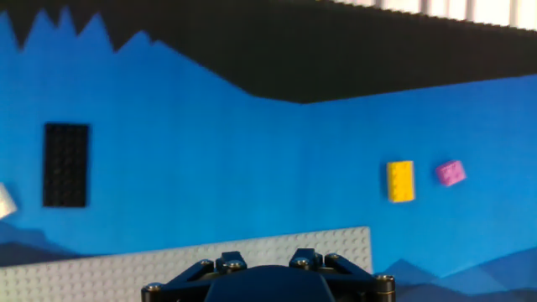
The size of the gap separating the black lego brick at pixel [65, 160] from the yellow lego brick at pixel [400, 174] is 237 mm.
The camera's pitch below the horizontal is 84°.
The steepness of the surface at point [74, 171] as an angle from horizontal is 2°.
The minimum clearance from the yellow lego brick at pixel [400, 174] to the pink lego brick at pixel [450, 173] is 21 mm.
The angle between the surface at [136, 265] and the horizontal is 1°.
